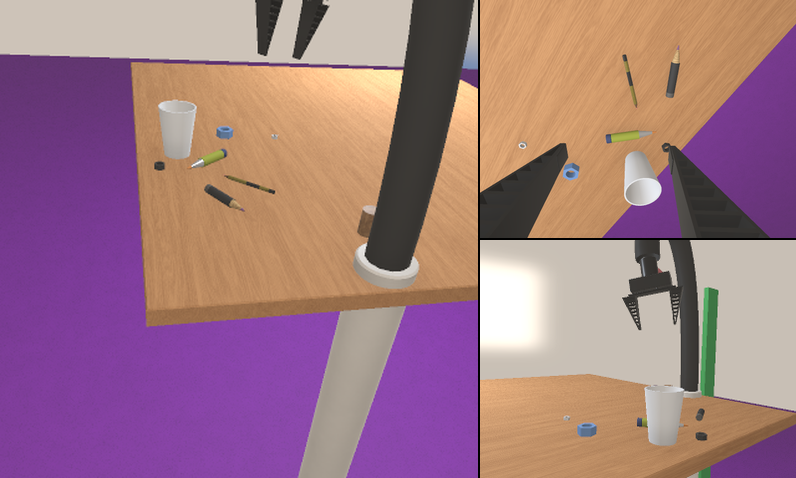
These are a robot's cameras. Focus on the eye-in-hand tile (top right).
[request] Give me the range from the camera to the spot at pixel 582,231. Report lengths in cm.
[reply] 55 cm.
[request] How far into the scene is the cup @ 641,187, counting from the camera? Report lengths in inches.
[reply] 17 in.
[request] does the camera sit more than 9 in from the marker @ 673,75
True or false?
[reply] True.
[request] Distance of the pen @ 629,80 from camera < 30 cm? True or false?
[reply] False.
